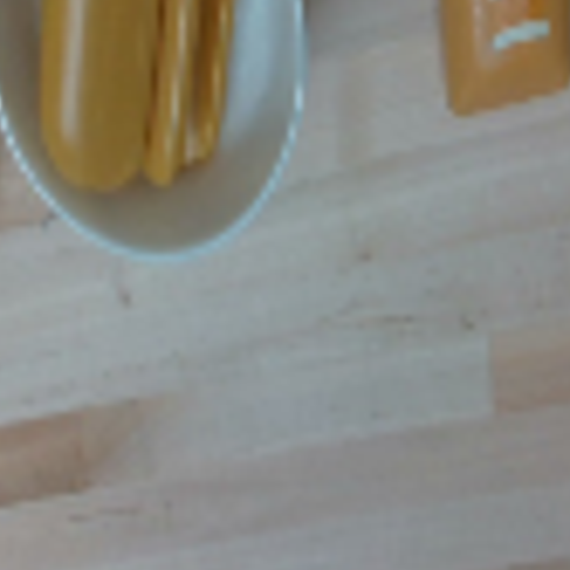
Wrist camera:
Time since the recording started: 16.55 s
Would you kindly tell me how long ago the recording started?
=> 16.55 seconds
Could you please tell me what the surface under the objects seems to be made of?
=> It seems to be made of wood.
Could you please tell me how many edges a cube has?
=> Twelve edges
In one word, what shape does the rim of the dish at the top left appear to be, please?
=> Oval
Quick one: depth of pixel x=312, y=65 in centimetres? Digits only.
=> 35.1
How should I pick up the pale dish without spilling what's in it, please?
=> Keep it level and lift gently.
